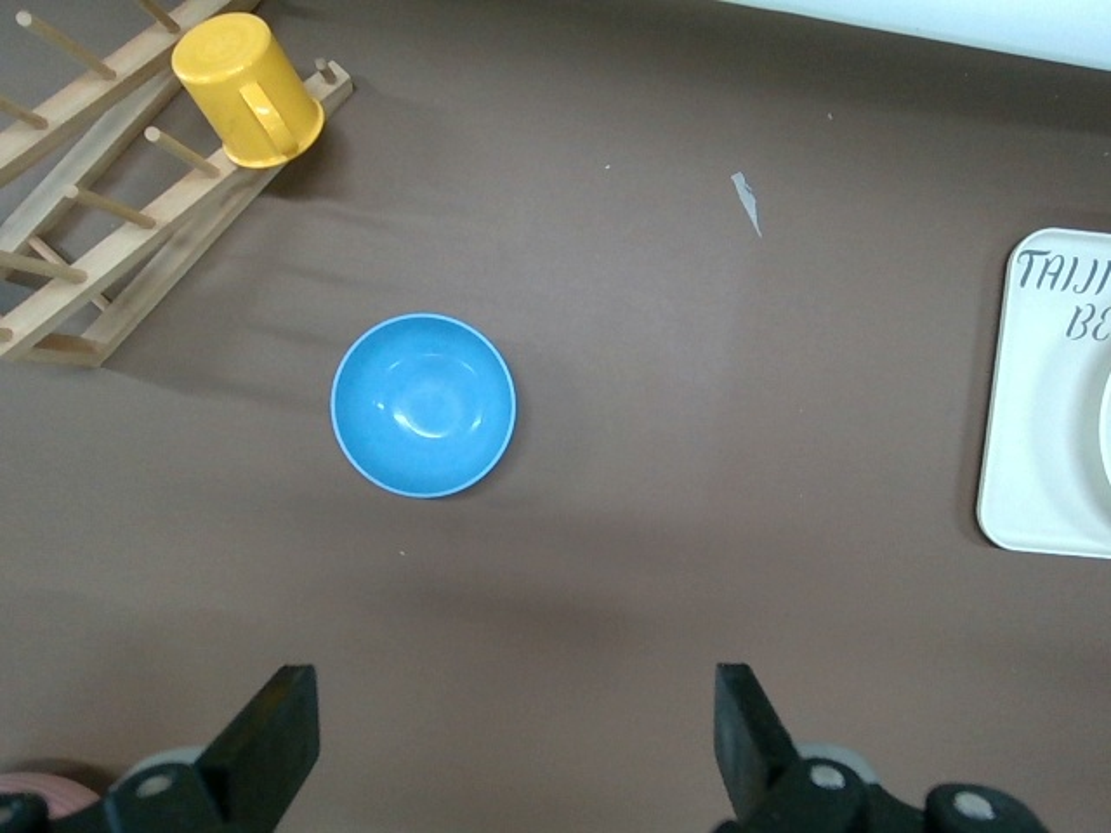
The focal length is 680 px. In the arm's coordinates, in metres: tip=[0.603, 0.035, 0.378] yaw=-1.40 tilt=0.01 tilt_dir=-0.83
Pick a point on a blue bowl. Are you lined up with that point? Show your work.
Blue bowl: at (422, 389)
Where the gripper would land: (543, 463)
Offset right in the image ≈ -0.093 m
Offset up in the image ≈ 0.062 m
Image right, in the arm's axes = (cos(yaw), sin(yaw)) = (cos(-1.40), sin(-1.40)) = (0.170, -0.985)
Image up, in the arm's axes = (-sin(yaw), cos(yaw)) = (0.985, 0.170)
Move = offset right × image right + offset up × image up = -0.093 × (0.170, -0.985) + 0.062 × (0.985, 0.170) = (0.045, 0.102) m
New position = tip + move = (0.603, 0.035) + (0.045, 0.102) = (0.648, 0.137) m
Distance to move = √(0.045² + 0.102²) = 0.111 m
Lined up (within 0.02 m)? 0.111 ≥ 0.02, so no
